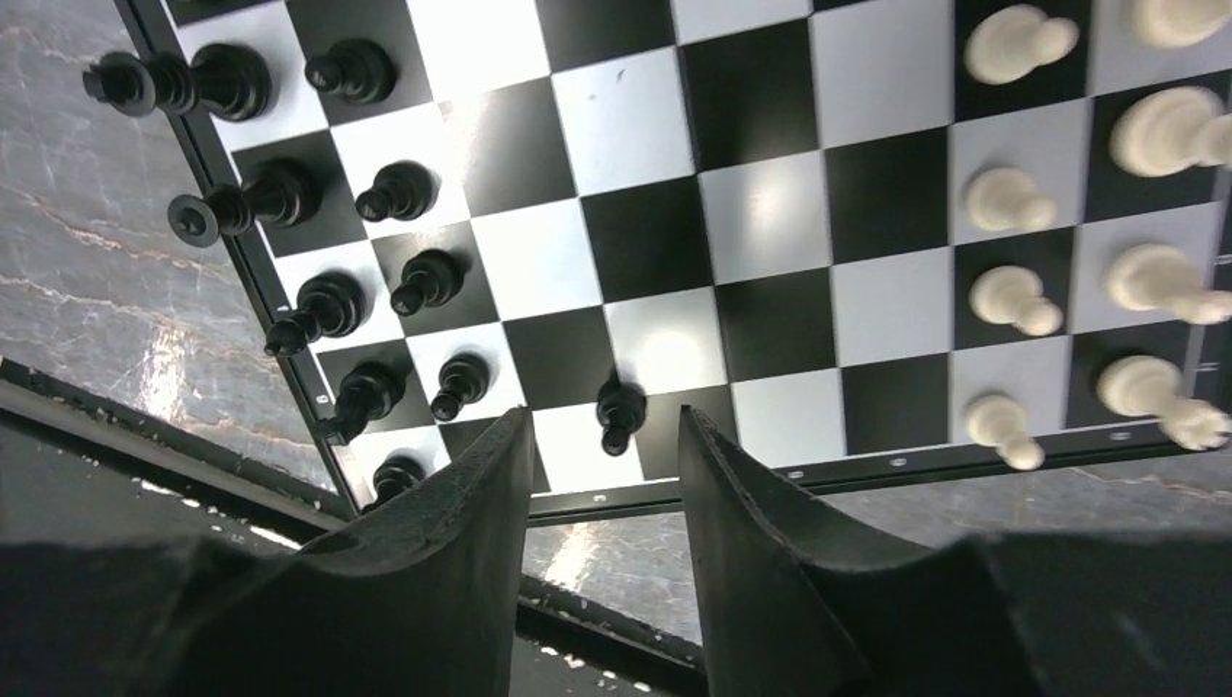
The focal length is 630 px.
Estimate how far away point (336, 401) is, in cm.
20.6
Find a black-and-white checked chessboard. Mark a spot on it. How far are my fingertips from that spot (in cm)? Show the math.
Where the fingertips would meet: pixel (604, 423), depth ≈ 14.9 cm
Black-and-white checked chessboard: pixel (703, 159), depth ≈ 16.4 cm
Forward = object depth − fingertip depth = 16.4 − 14.9 = 1.5 cm
Right of the fingertips ≈ 2.6 cm
Down from the fingertips ≈ -6.8 cm
Straight-line distance = √(forward² + right² + down²) = √(1.5² + 2.6² + (-6.8)²) = 7.4 cm
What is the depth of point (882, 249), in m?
0.17
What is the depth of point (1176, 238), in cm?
16.1
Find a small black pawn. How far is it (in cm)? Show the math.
Pixel: (352, 73)
Edges: (350, 39), (350, 103)
Span in pixels = 103 − 39 = 64 px
Real span ≈ 1.5 cm
Depth = focal length × real span / span in pixels = 630 × 1.5 / 64 = 14.8 cm
